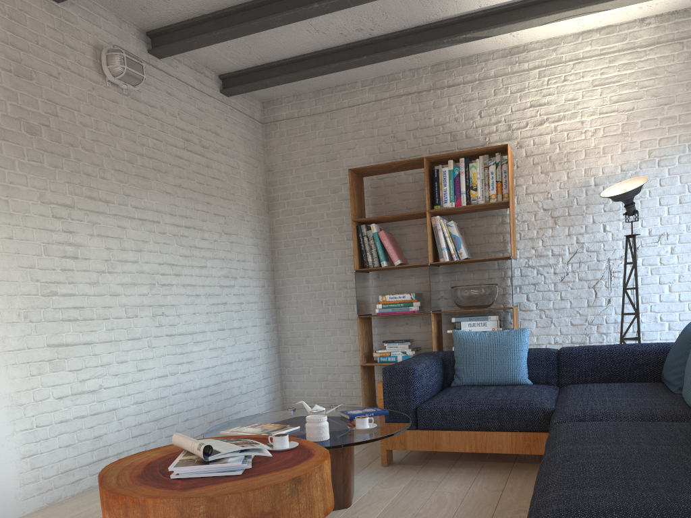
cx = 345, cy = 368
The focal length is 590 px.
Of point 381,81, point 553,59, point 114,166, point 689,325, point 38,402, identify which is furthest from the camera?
point 381,81

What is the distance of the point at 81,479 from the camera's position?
3.56m

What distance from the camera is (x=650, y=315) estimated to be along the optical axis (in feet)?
15.2

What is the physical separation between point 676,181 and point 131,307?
412cm

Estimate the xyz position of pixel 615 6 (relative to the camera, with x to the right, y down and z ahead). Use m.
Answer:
(1.80, -2.42, 3.93)

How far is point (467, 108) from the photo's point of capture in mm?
4975

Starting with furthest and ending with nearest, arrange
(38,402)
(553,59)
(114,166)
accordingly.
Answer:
(553,59)
(114,166)
(38,402)

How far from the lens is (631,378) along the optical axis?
3815mm

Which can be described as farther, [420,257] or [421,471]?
[420,257]

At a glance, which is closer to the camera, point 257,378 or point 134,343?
point 134,343

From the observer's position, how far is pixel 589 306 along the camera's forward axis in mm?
4802

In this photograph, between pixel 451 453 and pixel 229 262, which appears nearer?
pixel 451 453

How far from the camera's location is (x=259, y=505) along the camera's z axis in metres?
1.90

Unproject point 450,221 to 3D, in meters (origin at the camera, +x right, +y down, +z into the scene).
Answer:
(0.86, -1.20, 4.80)

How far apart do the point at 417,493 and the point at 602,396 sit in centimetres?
119

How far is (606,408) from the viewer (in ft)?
9.66

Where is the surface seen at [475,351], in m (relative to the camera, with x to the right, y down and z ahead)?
(0.89, -0.12, 4.04)

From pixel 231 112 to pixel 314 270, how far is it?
1.57m

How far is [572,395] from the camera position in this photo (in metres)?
3.45

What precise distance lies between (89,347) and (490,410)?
2.46 metres

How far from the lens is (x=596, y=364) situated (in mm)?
3889

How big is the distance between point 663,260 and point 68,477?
4.50m

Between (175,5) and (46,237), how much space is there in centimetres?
179
